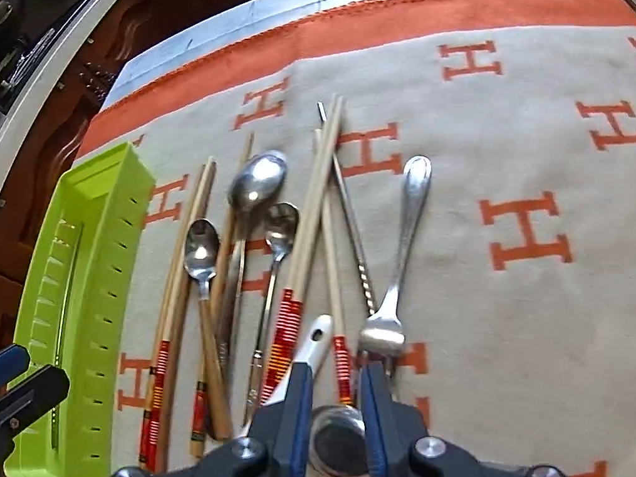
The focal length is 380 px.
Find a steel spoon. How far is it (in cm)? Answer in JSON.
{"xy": [282, 217], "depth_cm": 23.4}
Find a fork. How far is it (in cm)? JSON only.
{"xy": [380, 339], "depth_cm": 18.4}
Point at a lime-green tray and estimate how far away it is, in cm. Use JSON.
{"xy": [77, 212], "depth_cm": 32.6}
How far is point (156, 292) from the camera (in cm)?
26.2
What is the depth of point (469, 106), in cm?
23.0
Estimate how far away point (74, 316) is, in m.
0.29
